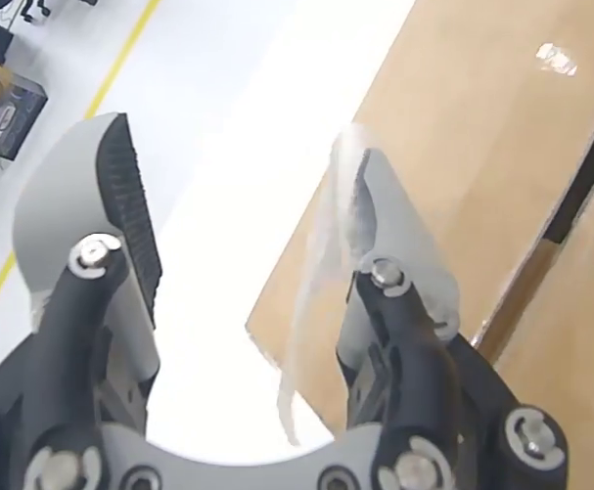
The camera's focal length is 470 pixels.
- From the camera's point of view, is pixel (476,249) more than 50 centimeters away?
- No
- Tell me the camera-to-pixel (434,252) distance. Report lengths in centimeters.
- Maybe 10.7 centimeters.
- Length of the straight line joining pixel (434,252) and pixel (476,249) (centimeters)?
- My estimate is 11.4 centimeters.
